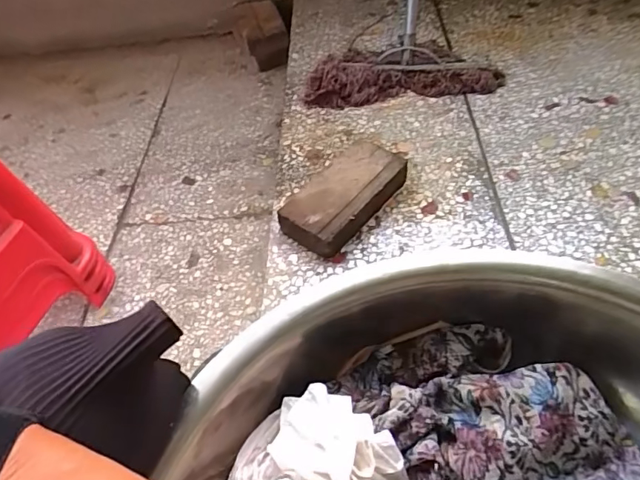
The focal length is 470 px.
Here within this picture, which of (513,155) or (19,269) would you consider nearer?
(19,269)

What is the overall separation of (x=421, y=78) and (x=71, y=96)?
0.921 metres

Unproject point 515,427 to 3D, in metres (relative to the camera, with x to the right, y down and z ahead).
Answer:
(0.199, 0.192, 0.477)

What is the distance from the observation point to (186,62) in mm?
1355

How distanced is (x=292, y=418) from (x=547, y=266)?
0.309m

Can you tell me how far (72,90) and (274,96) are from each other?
566 mm

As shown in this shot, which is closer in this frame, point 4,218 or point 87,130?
point 4,218

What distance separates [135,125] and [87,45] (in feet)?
1.544

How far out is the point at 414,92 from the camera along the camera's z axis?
0.977 metres

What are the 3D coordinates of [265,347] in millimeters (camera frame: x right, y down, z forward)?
(-55, 109, 474)

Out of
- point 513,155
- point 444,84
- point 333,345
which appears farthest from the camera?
point 444,84

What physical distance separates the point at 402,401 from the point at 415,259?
0.496 ft

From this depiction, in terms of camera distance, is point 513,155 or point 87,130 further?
point 87,130

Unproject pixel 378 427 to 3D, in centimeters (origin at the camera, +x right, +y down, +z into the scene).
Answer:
(5.9, 19.1, 47.6)

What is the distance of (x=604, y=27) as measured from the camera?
1083 mm

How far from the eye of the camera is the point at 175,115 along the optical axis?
1.167 metres

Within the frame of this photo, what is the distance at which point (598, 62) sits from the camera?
1.002m

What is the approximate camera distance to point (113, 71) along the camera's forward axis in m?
1.331

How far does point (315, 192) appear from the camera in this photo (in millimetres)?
751

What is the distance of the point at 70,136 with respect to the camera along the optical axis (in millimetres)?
1157

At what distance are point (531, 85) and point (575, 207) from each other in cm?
34.9

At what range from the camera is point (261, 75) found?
1.235 metres

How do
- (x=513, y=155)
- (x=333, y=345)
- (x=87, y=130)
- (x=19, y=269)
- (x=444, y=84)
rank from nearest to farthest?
1. (x=333, y=345)
2. (x=19, y=269)
3. (x=513, y=155)
4. (x=444, y=84)
5. (x=87, y=130)
